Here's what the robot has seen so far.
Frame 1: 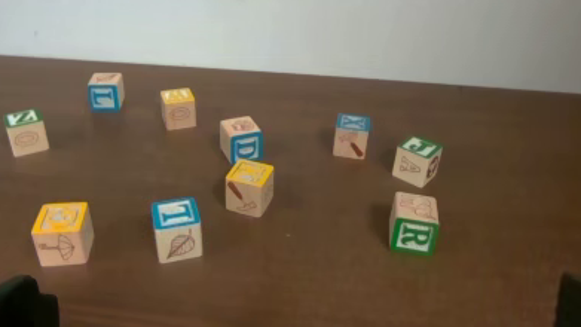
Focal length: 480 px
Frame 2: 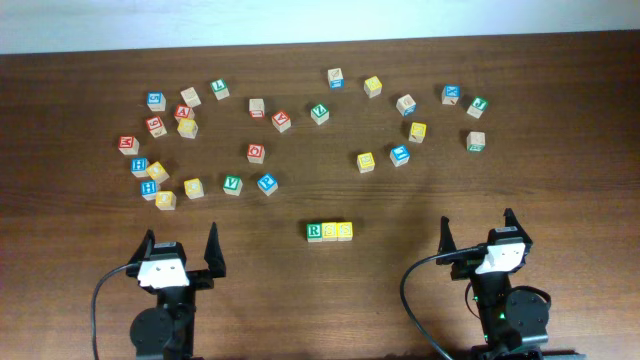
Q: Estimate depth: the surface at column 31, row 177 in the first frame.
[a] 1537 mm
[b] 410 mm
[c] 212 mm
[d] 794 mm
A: b
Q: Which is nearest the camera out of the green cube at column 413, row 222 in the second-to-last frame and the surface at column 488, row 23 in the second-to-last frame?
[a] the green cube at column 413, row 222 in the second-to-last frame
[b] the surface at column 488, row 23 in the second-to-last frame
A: a
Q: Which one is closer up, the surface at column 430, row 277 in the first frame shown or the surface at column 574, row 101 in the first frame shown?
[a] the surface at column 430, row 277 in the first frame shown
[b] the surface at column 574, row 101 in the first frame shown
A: a
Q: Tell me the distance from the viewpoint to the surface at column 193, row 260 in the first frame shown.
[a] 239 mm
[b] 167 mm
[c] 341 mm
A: c
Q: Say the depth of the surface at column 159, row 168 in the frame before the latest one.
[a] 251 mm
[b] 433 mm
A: b
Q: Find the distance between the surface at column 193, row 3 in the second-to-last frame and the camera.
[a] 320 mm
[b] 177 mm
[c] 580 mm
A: c
